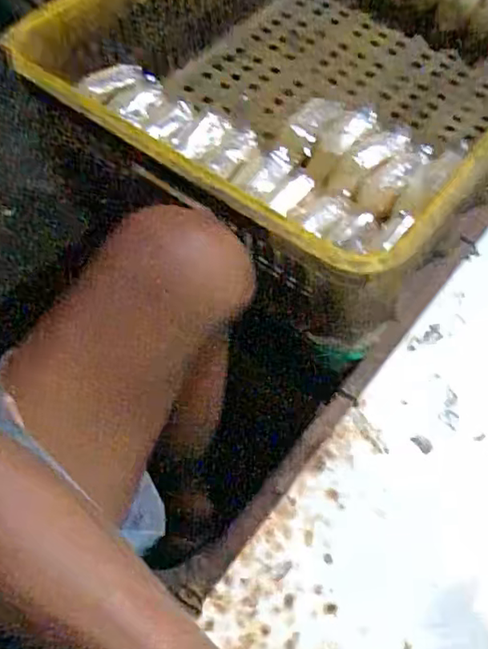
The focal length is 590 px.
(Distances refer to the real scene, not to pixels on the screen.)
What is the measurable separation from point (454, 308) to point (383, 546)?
0.234 metres

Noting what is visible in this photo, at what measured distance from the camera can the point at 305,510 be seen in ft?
1.543

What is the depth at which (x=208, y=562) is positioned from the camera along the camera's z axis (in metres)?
0.446

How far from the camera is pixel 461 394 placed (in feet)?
1.649

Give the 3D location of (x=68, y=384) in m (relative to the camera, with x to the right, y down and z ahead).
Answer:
(-0.131, 0.048, 0.477)

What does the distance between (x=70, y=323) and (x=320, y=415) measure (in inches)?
8.33

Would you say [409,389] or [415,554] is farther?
[409,389]

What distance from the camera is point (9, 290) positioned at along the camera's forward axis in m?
0.439

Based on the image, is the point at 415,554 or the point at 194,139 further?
the point at 194,139

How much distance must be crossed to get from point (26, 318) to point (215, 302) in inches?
5.21

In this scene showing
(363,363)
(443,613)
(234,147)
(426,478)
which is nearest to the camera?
(443,613)

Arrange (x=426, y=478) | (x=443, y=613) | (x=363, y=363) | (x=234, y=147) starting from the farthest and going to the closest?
1. (x=234, y=147)
2. (x=363, y=363)
3. (x=426, y=478)
4. (x=443, y=613)

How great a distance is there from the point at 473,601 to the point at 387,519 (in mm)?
89

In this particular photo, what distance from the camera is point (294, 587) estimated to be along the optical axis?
441mm

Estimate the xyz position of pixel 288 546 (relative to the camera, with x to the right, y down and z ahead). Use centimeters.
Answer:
(3.6, 17.7, 45.7)

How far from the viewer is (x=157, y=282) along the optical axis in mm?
444

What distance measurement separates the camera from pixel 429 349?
527mm

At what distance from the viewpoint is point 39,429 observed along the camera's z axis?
48.1cm

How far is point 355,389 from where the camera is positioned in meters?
0.510

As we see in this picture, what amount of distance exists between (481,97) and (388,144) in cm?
23.7

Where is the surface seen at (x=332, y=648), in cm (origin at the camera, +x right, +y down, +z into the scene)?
(6.6, 24.0, 41.7)

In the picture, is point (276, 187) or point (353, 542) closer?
point (353, 542)

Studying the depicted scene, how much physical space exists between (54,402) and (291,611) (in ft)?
0.793
